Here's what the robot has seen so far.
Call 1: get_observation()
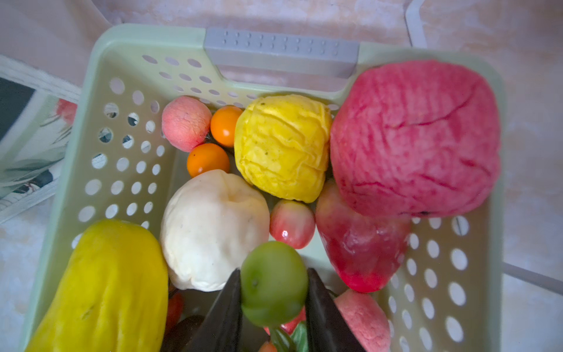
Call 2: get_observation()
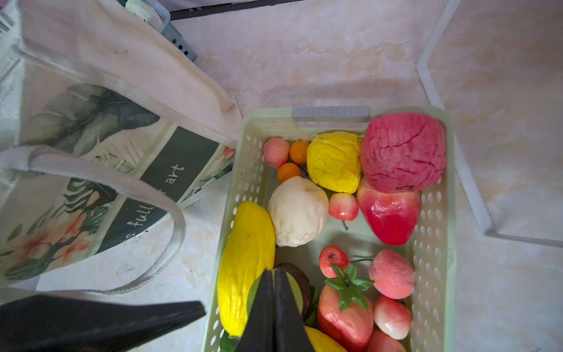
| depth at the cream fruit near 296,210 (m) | 0.21 |
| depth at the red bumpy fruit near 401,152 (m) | 0.16 |
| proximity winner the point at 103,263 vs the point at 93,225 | point at 93,225 |
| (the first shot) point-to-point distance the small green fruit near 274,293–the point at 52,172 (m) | 0.22 |
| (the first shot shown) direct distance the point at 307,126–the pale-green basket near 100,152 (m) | 0.12 |
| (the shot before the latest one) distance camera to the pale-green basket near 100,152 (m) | 0.12 |
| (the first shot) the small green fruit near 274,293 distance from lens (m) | 0.08 |
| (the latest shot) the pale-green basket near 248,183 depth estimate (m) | 0.26 |
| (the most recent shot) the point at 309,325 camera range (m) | 0.21 |
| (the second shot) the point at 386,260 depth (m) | 0.20 |
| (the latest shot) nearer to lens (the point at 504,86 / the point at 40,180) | point at 40,180 |
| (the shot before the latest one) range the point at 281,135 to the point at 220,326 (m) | 0.09 |
